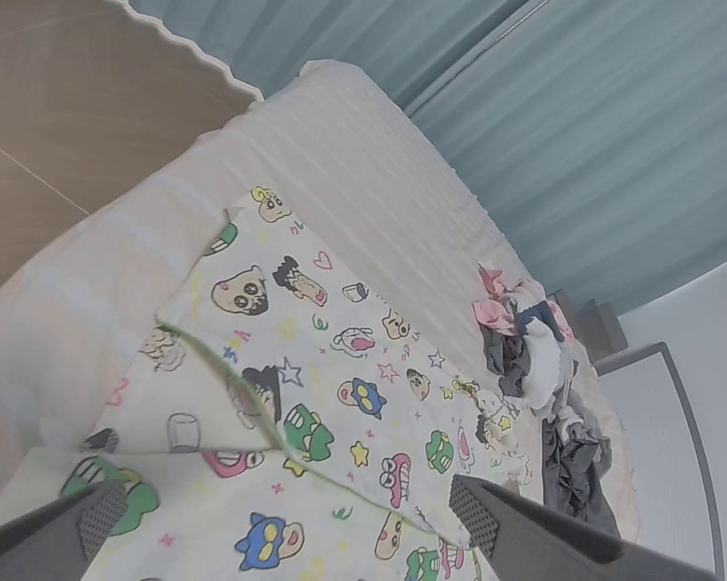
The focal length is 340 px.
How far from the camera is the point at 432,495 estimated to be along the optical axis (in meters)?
0.330

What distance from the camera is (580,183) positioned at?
147.0 centimetres

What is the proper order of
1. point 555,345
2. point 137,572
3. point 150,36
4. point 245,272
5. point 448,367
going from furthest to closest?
point 150,36
point 555,345
point 448,367
point 245,272
point 137,572

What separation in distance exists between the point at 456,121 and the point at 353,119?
32.28 inches

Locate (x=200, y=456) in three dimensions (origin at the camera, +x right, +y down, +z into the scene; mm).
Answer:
(-99, 105, 183)

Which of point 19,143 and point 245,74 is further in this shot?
point 245,74

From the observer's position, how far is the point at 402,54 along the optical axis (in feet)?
4.003

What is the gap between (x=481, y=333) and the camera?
66.5 cm

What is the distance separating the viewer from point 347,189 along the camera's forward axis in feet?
1.747

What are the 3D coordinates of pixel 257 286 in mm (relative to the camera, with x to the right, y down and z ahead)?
(-94, -4, 295)

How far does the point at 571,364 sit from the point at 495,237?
588mm

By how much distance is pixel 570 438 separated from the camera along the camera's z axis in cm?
74.9

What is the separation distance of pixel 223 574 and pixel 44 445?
0.129 m

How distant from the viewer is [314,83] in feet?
2.355

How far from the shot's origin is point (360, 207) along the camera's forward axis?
0.534 metres

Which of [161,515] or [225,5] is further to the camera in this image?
[225,5]

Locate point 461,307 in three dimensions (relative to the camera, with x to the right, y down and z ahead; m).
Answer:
(0.181, 0.030, 0.640)

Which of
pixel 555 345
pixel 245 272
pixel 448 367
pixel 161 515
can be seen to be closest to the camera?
pixel 161 515

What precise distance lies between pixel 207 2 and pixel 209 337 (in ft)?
5.266

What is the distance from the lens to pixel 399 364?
39.3 cm

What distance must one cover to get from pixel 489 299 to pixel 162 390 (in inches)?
26.44

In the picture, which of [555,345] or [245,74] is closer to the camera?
[555,345]

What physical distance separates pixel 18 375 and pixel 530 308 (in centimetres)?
82.9
